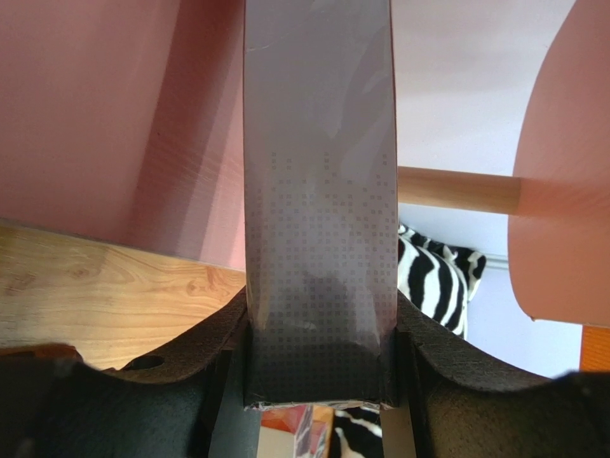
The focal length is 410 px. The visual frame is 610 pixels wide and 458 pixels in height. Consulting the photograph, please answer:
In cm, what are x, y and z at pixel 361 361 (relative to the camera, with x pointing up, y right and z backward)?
(-3.3, 1.4, -10.2)

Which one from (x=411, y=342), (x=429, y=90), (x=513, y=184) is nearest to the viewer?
(x=411, y=342)

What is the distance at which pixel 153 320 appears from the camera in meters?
0.181

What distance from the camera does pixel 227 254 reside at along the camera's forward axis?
0.181 m

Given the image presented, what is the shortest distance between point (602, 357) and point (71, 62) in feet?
0.737

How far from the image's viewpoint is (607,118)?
0.174 m

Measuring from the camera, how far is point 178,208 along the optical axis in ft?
0.463

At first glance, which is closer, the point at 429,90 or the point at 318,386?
the point at 318,386

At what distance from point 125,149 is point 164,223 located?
29 millimetres

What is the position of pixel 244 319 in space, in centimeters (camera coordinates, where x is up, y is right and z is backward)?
(-2.2, -1.4, -10.1)

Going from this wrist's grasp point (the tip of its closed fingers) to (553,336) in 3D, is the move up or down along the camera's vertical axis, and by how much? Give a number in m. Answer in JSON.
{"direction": "down", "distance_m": 0.237}

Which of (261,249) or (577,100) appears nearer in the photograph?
(261,249)

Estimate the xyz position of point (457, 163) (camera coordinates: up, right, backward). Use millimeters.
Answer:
(94, 217, -578)

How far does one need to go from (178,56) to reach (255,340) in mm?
91

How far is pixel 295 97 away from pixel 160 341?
133 millimetres

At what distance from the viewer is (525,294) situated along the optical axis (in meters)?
0.252

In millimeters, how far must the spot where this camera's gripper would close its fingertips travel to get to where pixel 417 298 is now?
708

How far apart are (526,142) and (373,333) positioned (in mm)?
256

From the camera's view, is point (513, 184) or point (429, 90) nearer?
point (513, 184)

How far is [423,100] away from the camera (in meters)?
0.450

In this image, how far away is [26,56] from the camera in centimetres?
8.3

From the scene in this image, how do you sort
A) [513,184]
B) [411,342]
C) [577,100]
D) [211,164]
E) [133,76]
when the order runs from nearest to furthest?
[411,342], [133,76], [211,164], [577,100], [513,184]

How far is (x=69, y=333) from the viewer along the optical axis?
0.136m

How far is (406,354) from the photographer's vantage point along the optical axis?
0.084 metres

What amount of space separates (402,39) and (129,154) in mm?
324

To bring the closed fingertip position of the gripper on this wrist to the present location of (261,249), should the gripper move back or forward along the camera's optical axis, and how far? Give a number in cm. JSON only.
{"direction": "back", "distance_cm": 4.4}

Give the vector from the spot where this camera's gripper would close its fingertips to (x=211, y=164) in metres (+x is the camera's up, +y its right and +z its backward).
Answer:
(0.045, -0.042, -0.010)
